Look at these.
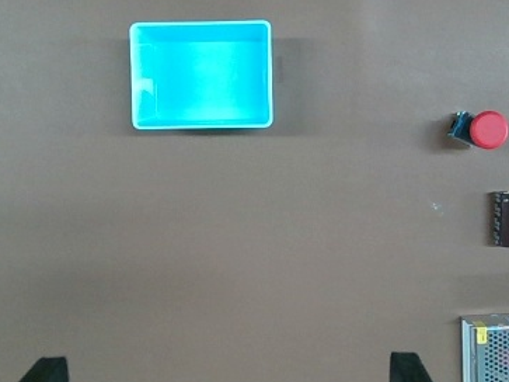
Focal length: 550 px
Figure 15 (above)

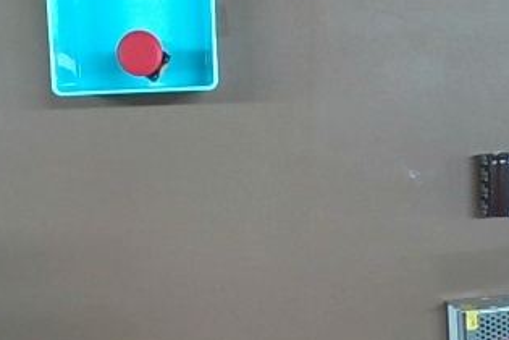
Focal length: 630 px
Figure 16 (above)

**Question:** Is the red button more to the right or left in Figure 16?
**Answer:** left

